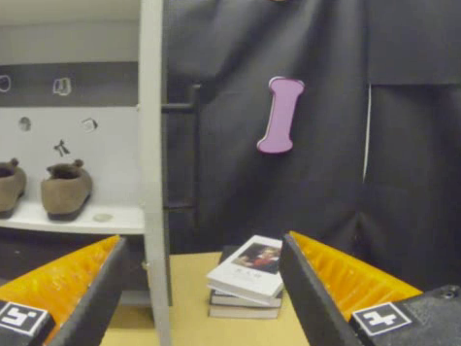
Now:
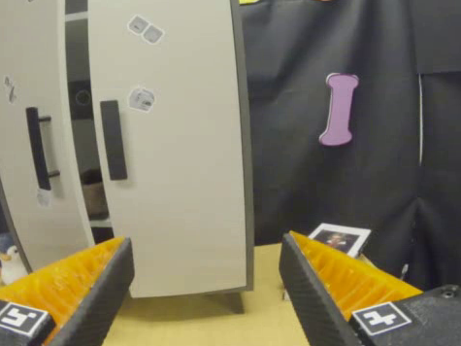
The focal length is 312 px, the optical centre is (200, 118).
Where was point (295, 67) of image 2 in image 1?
[238, 68]
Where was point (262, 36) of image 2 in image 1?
[205, 32]
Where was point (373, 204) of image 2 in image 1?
[310, 217]
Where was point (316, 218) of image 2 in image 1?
[248, 229]
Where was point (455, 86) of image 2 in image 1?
[408, 99]
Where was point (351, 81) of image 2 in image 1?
[296, 86]
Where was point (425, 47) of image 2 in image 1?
[380, 56]
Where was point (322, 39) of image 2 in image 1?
[270, 40]
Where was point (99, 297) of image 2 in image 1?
on the gripper
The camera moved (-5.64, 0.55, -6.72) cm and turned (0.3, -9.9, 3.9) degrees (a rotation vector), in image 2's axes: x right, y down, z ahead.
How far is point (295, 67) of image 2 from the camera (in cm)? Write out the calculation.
In image 1: (238, 68)
Lens distortion: too large to triangulate
Estimated depth ≈ 110.0 cm
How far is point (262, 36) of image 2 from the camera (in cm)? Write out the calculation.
In image 1: (205, 32)
Lens distortion: too large to triangulate
Estimated depth ≈ 110.6 cm
